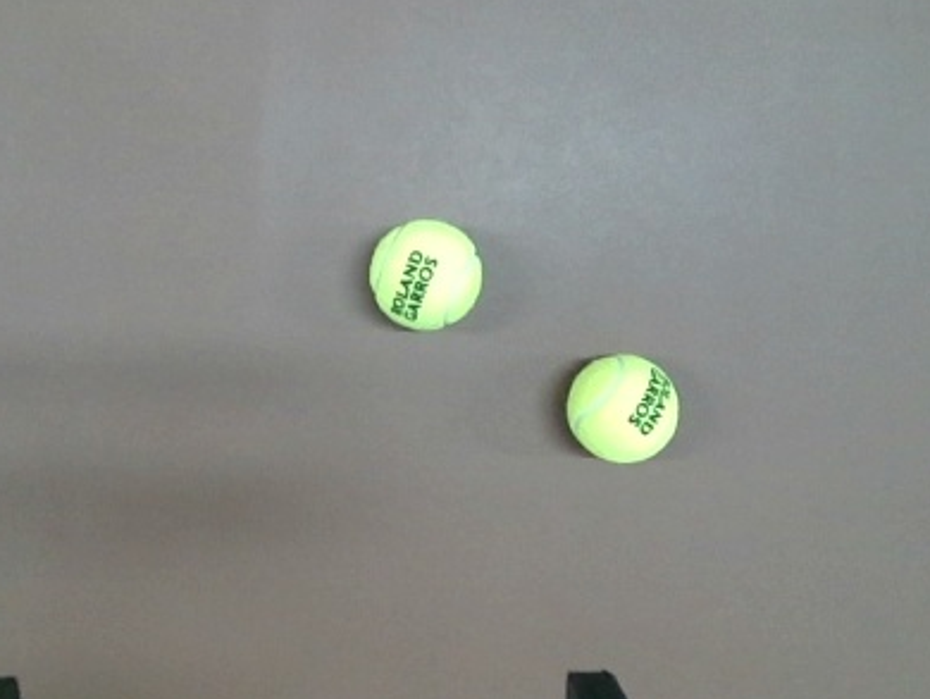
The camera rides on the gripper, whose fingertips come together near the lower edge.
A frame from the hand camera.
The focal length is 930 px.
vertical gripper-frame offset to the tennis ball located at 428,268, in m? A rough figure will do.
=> That's 0.07 m up, gripper frame.
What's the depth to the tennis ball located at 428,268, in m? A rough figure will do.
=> It's 0.54 m away.
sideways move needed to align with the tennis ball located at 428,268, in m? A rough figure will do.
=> Estimate: 0.06 m to the right.
